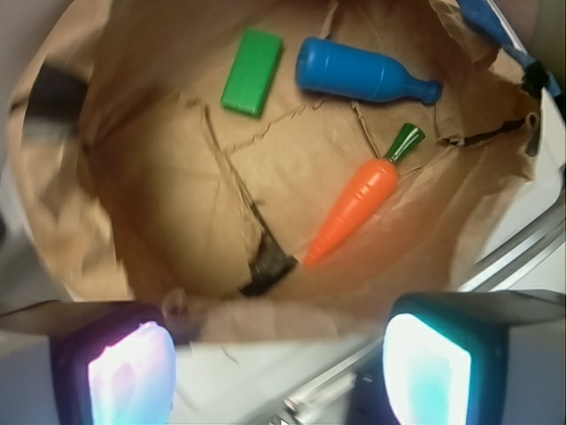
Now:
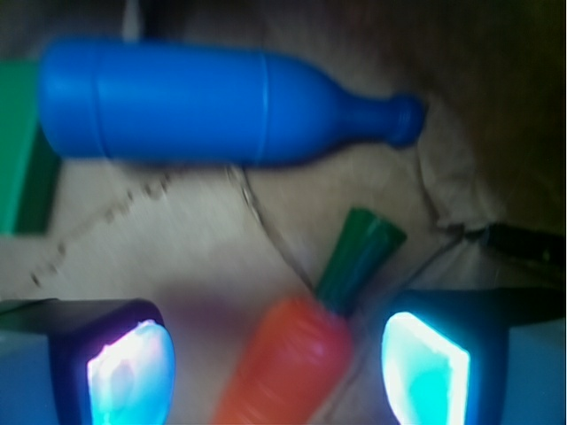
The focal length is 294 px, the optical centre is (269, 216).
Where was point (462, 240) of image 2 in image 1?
[448, 146]
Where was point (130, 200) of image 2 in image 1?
[304, 109]
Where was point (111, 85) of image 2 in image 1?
[332, 58]
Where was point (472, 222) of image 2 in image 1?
[453, 137]
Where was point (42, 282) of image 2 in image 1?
[256, 140]
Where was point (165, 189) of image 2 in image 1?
[320, 107]
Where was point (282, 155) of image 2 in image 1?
[381, 96]
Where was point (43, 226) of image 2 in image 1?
[260, 114]
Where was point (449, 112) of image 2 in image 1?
[451, 90]
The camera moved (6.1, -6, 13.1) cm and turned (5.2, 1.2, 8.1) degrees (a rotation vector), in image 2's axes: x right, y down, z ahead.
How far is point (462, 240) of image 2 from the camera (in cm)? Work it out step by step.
In image 1: (448, 146)
Lens distortion: too large to triangulate
Estimated depth ≈ 9.1 cm
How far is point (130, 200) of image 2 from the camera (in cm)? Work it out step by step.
In image 1: (304, 109)
Lens distortion: small
Corrected for the turn = (304, 109) rotated by (-5.2, -1.2, -8.1) degrees = (284, 135)
Disparity in x = 284 - 130 = 154 px
Pixels from centre = 284 - 269 = 15 px
Depth = (focal length × move right - pixels from centre × move ahead) / disparity = (294 × 6.1 - 15 × 13.1) / 154 = (1793.4 - 196.5) / 154 = 1596.9 / 154 = 10.4 cm
